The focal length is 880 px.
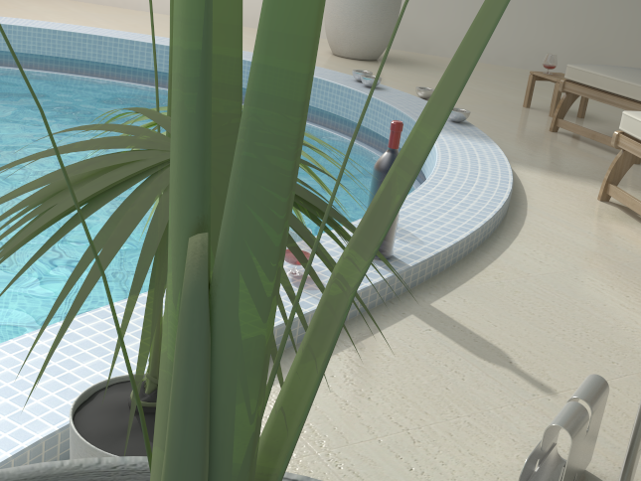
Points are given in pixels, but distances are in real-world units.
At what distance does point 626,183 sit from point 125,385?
365cm

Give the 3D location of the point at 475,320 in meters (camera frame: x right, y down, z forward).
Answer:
(0.46, 0.24, 2.65)

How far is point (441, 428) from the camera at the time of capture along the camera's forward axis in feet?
6.72

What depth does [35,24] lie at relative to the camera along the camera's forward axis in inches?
257

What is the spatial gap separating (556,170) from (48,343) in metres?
3.23

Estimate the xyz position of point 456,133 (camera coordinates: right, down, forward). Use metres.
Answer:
(0.73, -0.57, 4.74)

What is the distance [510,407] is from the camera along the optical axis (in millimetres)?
2184

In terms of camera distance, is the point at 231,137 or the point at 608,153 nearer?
the point at 231,137

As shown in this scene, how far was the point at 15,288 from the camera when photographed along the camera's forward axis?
3.00 m

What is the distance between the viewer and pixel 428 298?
9.04 feet

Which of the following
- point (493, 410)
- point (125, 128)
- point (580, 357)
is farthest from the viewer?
point (580, 357)

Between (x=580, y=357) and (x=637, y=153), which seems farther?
(x=637, y=153)

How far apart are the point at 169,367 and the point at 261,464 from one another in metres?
0.08

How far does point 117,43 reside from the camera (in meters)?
6.45

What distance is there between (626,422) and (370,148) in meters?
3.55

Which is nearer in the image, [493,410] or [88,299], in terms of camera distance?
[493,410]

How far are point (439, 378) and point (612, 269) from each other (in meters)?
1.25

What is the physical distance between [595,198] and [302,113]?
162 inches

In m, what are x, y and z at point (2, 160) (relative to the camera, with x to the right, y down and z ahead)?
(-1.60, -0.40, 4.34)

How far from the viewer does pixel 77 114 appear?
5434 mm

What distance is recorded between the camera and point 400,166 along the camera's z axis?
1.09 ft

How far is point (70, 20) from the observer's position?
7527 mm

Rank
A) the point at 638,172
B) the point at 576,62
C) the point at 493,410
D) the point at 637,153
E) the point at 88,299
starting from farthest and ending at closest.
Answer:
1. the point at 576,62
2. the point at 638,172
3. the point at 637,153
4. the point at 88,299
5. the point at 493,410
